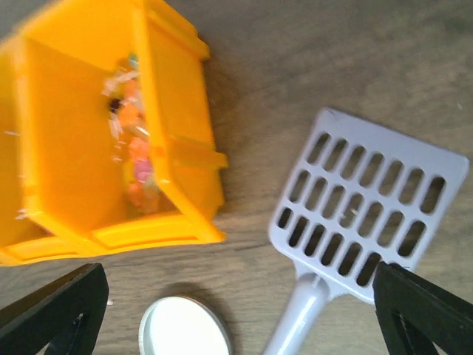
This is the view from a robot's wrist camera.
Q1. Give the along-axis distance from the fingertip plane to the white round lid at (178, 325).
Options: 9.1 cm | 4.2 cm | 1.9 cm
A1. 9.1 cm

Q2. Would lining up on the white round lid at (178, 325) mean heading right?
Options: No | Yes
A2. No

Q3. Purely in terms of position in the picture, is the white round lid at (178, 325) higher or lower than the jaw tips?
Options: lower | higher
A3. lower

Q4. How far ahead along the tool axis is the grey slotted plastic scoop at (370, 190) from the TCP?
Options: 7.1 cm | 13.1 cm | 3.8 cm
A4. 7.1 cm

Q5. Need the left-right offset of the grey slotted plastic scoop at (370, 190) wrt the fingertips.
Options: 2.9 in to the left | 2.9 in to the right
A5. 2.9 in to the right

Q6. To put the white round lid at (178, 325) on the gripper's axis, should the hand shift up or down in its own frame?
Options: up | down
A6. down

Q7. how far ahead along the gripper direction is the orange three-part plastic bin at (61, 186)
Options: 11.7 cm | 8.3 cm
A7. 11.7 cm

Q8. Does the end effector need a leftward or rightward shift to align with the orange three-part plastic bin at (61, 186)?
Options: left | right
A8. left

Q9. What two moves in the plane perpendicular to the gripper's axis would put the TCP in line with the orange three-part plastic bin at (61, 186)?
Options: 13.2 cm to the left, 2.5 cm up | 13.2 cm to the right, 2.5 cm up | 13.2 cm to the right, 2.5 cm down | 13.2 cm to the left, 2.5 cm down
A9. 13.2 cm to the left, 2.5 cm down

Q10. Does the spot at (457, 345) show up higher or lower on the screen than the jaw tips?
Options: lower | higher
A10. lower

